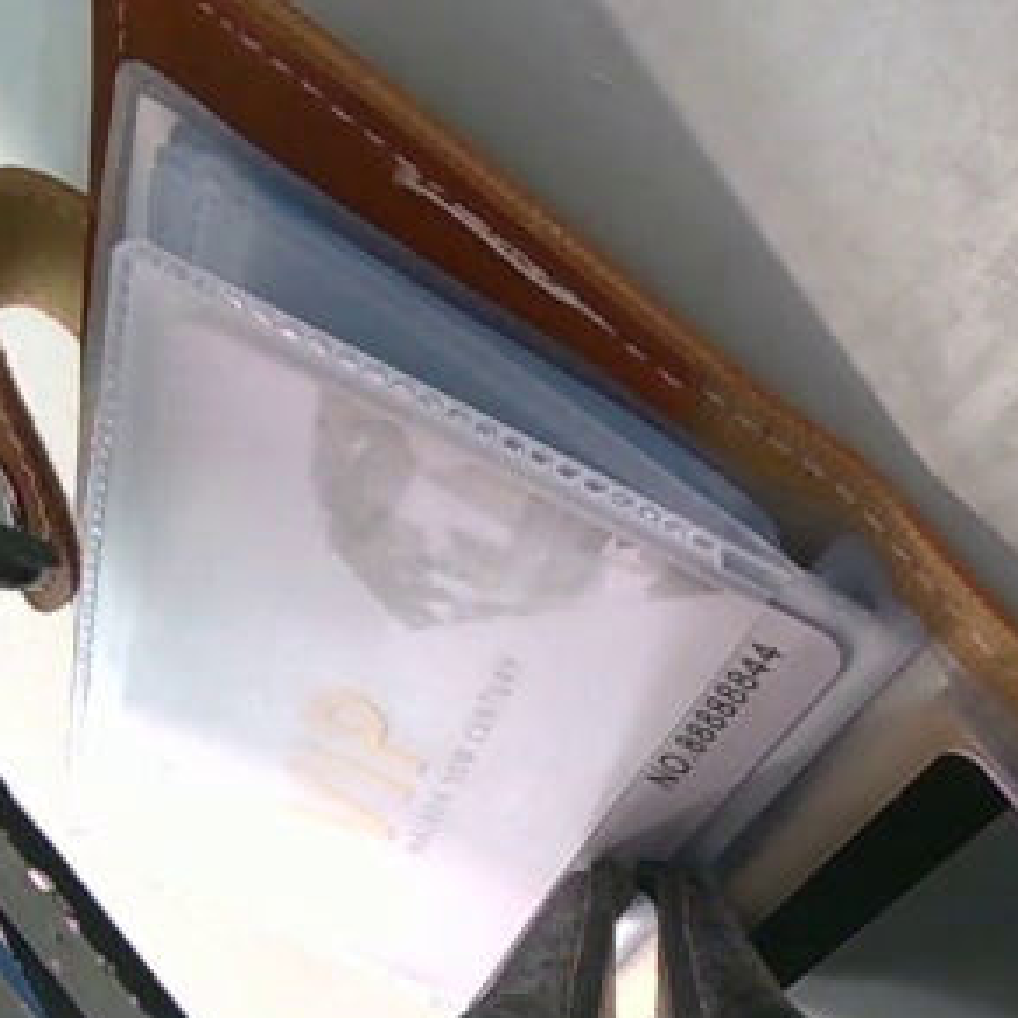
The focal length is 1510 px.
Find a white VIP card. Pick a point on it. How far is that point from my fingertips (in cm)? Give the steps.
Where the fingertips would meet: at (637, 899), depth ~ 14.9 cm
White VIP card: at (407, 638), depth ~ 12.6 cm
Ahead = object depth - fingertip depth = 12.6 - 14.9 = -2.3 cm
Right of the fingertips ~ -1.9 cm
Down from the fingertips ~ -2.4 cm
Straight-line distance = sqrt(ahead**2 + right**2 + down**2) = sqrt((-2.3)**2 + (-1.9)**2 + (-2.4)**2) = 3.8 cm
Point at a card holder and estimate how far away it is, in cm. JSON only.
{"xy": [190, 19], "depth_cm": 11.3}
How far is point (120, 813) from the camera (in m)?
0.168
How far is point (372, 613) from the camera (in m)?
0.125
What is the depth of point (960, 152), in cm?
9.2
